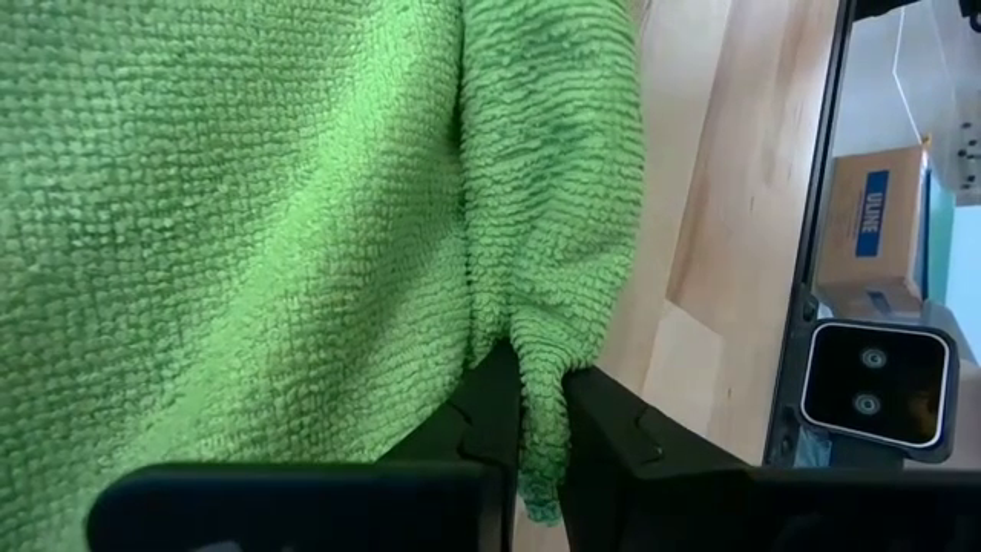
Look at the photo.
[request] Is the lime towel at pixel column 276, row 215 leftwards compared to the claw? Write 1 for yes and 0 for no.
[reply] 1
